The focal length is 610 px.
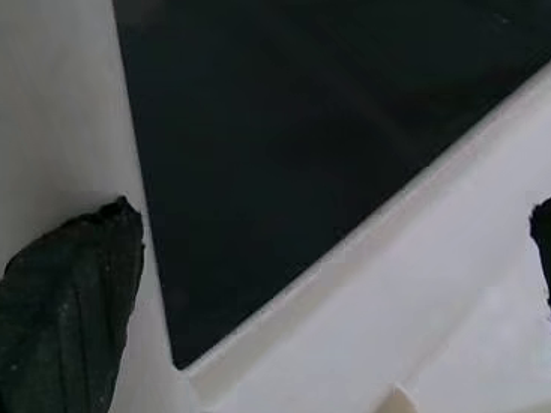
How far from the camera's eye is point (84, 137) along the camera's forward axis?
0.095 metres

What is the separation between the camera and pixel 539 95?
399 millimetres

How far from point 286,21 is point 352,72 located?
8.5 cm

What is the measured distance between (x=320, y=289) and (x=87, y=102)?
181mm

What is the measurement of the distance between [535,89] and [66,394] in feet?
1.310

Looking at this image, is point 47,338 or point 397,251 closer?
point 47,338

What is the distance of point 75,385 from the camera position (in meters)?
0.077

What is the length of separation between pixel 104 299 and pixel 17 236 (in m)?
0.023

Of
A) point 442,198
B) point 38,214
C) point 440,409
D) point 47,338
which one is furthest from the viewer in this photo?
point 442,198

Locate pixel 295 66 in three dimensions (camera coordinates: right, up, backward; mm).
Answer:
(14, 102, -439)

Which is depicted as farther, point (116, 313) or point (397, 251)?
point (397, 251)

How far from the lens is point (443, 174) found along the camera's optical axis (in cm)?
32.5

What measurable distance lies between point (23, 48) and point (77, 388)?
4.5cm

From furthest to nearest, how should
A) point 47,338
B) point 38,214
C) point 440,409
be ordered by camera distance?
point 440,409 → point 38,214 → point 47,338

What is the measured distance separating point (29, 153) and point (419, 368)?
0.180m

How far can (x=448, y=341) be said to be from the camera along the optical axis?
24.1 cm

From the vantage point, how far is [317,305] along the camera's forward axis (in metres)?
0.251

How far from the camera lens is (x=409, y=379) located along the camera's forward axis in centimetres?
22.8

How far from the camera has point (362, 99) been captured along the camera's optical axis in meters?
0.416

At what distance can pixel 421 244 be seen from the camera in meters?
0.280

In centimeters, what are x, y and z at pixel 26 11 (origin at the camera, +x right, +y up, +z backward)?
(-3.3, 2.6, -7.9)

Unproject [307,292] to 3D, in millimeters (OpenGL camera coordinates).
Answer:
(13, -35, -258)

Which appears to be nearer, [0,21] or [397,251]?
[0,21]
